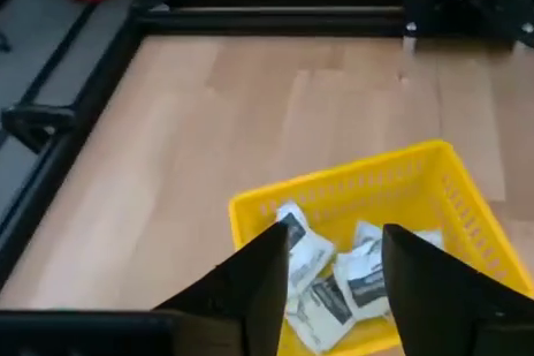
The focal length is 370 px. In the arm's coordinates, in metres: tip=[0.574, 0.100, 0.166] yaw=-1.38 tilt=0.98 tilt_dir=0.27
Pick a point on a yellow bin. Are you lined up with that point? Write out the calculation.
Yellow bin: pixel (407, 187)
Where the gripper would land if lowered vertically: (345, 353)
Gap right in the picture ≈ 0.053 m
Gap up in the picture ≈ 0.107 m
Picture right, in the arm's axes = (cos(yaw), sin(yaw)) = (cos(-1.38), sin(-1.38)) = (0.190, -0.982)
Picture up, in the arm's axes = (-sin(yaw), cos(yaw)) = (0.982, 0.190)
Move = gap right × picture right + gap up × picture up = 0.053 × (0.190, -0.982) + 0.107 × (0.982, 0.190) = (0.115, -0.032) m
Goal = tip + move = (0.574, 0.100) + (0.115, -0.032) = (0.689, 0.068) m
Length of the move = √(0.115² + (-0.032)²) = 0.119 m
Lined up (within 0.02 m)? 0.119 ≥ 0.02, so no
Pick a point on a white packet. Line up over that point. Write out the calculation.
White packet: pixel (321, 319)
Where the gripper would land if lowered vertically: (345, 353)
Gap right in the picture ≈ -0.014 m
Gap up in the picture ≈ 0.021 m
Picture right, in the arm's axes = (cos(yaw), sin(yaw)) = (cos(-1.38), sin(-1.38)) = (0.190, -0.982)
Picture up, in the arm's axes = (-sin(yaw), cos(yaw)) = (0.982, 0.190)
Move = gap right × picture right + gap up × picture up = -0.014 × (0.190, -0.982) + 0.021 × (0.982, 0.190) = (0.018, 0.018) m
Goal = tip + move = (0.574, 0.100) + (0.018, 0.018) = (0.592, 0.118) m
Length of the move = √(0.018² + 0.018²) = 0.025 m
Lined up before moving (within 0.02 m)? 0.025 ≥ 0.02, so no
